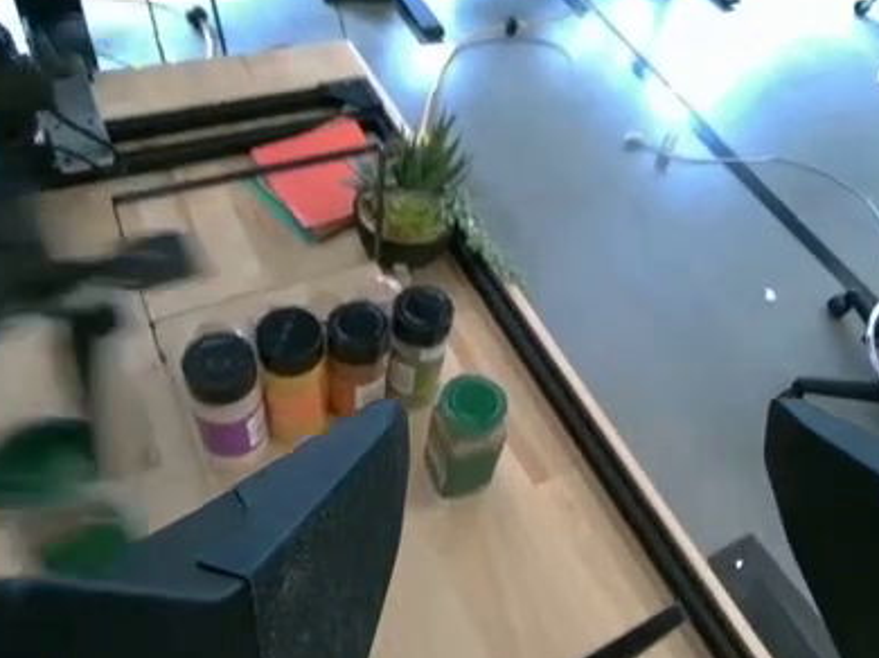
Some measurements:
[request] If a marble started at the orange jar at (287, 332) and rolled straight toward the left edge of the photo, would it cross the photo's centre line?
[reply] No
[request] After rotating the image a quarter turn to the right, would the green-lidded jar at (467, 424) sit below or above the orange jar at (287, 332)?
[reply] Below
